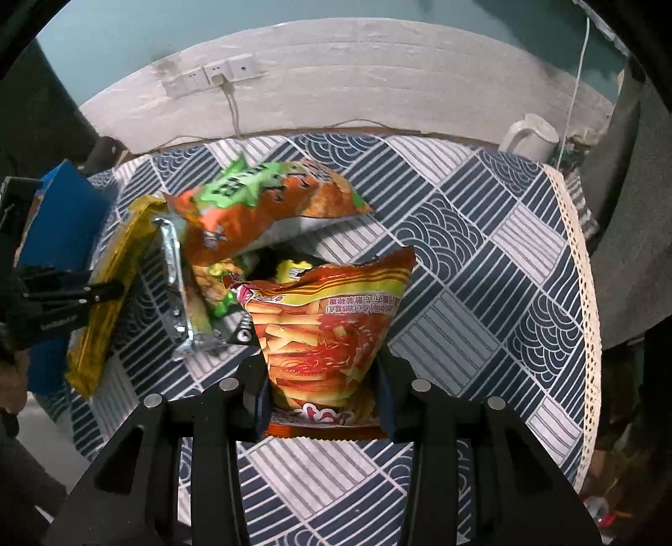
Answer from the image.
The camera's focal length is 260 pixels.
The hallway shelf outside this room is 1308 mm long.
Depth estimate for the spot at (303, 338), please.
Its depth is about 3.4 inches.
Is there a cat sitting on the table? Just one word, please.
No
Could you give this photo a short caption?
A black gripper closes in on a snack bag on a patterned tablecloth.
Please tell me whether the point located at (290, 269) or the orange-and-green bag located at (269, 206) is farther from the camera.
The point located at (290, 269) sits farther back.
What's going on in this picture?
A black two-fingered gripper is around a shiny red and orange snack bag, with several other colourful packets nearby on a table covered in a blue and white patterned cloth.
How far off is the point located at (290, 269) from the red crinkly chip bag located at (328, 331)?
They're about 4.7 inches apart.
What distance separates the red crinkly chip bag located at (328, 331) from the camera?
Depth: 3.4 inches.
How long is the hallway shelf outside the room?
The hallway shelf is 1308 mm long.
